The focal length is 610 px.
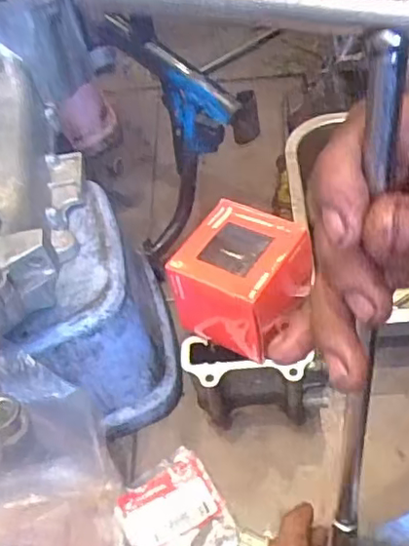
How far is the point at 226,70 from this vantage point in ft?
2.981

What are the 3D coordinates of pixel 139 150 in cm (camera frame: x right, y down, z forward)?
(-8.4, -16.0, 81.2)

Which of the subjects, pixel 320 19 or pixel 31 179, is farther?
pixel 31 179

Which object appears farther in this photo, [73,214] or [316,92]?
[316,92]

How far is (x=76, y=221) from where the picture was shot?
51.0 centimetres

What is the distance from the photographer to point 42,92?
58.1cm

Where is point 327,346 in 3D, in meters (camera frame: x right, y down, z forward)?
(0.040, 0.024, 0.196)

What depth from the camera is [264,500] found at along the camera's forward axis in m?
0.482

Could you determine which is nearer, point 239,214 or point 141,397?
point 239,214

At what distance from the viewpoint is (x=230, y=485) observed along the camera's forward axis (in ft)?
1.615

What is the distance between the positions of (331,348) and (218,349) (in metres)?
0.282

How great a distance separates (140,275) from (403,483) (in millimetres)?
306

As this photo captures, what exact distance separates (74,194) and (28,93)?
0.114 m

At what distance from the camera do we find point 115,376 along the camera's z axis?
1.615 ft

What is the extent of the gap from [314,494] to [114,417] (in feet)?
0.572

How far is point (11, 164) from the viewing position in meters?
0.477

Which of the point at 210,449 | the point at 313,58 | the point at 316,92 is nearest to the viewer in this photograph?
the point at 210,449

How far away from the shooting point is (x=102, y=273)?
0.465 meters

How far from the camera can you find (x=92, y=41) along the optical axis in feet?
2.032

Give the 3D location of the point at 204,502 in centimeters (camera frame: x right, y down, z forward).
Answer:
(0.0, 18.0, 48.1)

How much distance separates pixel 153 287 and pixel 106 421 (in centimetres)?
14.7

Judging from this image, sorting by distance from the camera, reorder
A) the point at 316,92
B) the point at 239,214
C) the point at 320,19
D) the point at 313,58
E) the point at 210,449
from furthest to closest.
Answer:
the point at 313,58 > the point at 316,92 > the point at 210,449 > the point at 239,214 > the point at 320,19

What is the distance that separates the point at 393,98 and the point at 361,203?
0.030 metres
